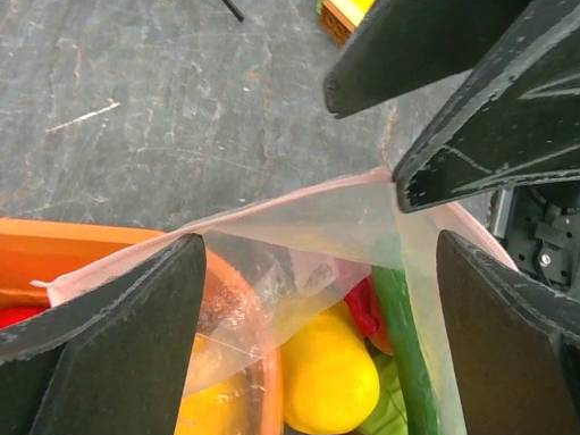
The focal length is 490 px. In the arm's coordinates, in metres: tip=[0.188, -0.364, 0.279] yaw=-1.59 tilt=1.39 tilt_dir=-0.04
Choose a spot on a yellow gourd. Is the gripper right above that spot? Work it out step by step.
Yellow gourd: at (329, 371)
Where the gripper would land: (301, 319)
Error right in the picture ≈ 0.013 m
Error up in the picture ≈ -0.023 m
Picture right, in the arm's axes = (cos(yaw), sin(yaw)) = (cos(-1.59), sin(-1.59)) = (-0.019, -1.000)
Picture up, in the arm's axes = (-sin(yaw), cos(yaw)) = (1.000, -0.019)
Move = error right × picture right + error up × picture up = 0.013 × (-0.019, -1.000) + (-0.023) × (1.000, -0.019) = (-0.023, -0.013) m
New position = tip + move = (0.188, -0.364) + (-0.023, -0.013) = (0.165, -0.377) m
Length of the move = √((-0.023)² + (-0.013)²) = 0.026 m
Lined up (within 0.02 m)? 0.026 ≥ 0.02, so no
